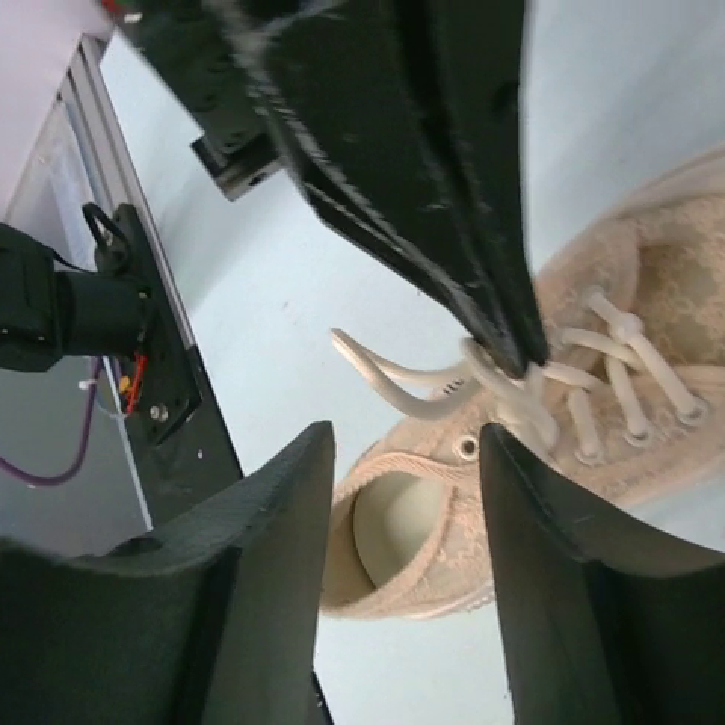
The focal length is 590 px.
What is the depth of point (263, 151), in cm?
15.5
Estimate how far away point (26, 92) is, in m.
0.600
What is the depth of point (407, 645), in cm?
30.4
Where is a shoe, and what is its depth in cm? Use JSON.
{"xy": [716, 339], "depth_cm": 18.2}
